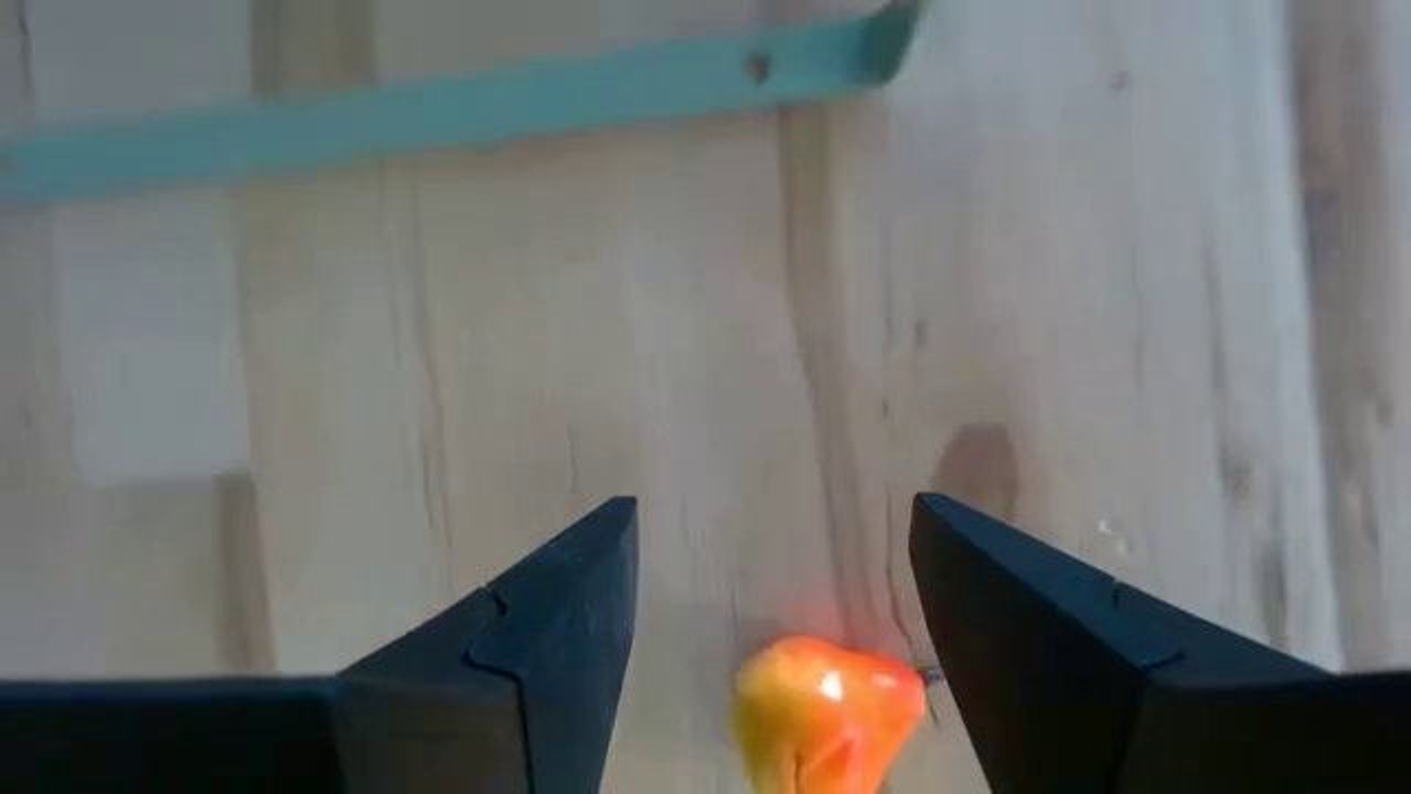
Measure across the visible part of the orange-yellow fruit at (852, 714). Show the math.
Real size ≈ 3.7 cm
Opposite edges: (735, 714), (922, 714)
Size in pixels = 922 - 735 = 187 px
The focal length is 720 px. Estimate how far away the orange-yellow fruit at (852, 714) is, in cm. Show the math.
Depth = focal length × real size / size in pixels = 720 × 3.7 / 187 = 14.2 cm
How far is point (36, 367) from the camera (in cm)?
16.3
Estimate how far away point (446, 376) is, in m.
0.153
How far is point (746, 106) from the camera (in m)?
0.147
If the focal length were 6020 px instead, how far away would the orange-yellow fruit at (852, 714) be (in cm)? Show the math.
Depth = focal length × real size / size in pixels = 6020 × 3.7 / 187 = 119.1 cm
